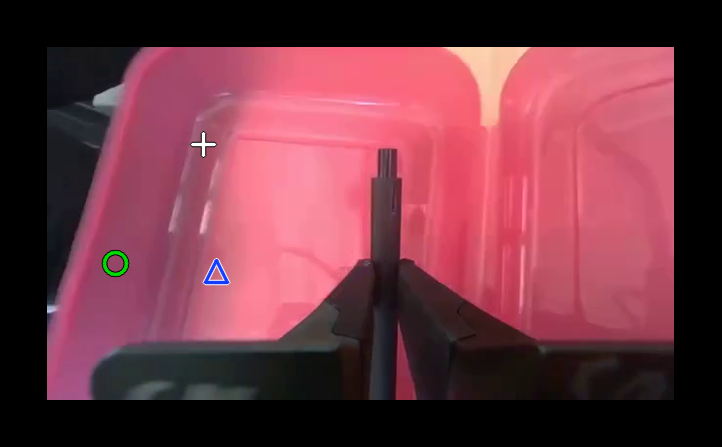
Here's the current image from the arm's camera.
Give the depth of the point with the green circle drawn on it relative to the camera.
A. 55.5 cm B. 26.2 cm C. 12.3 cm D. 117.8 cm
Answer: C.
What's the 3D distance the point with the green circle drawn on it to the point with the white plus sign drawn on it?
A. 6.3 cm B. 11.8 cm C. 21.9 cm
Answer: A.
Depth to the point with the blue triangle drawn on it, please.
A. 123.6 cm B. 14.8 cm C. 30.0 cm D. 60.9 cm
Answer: B.
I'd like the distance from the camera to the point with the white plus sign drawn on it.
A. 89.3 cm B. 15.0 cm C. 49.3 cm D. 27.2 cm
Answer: B.
